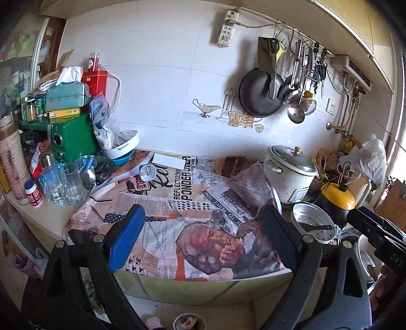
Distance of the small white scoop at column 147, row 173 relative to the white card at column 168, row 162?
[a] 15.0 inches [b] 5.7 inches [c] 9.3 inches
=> b
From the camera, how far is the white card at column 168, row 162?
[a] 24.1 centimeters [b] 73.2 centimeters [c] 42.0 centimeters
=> b
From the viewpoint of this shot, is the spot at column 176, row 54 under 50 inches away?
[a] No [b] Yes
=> b
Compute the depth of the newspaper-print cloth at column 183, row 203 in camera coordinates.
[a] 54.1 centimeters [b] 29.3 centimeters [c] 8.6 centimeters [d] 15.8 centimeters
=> a
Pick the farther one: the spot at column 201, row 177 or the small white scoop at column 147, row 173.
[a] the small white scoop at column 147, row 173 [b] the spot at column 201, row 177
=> b
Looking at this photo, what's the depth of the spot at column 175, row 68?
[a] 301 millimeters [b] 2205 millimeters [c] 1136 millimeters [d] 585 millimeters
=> d
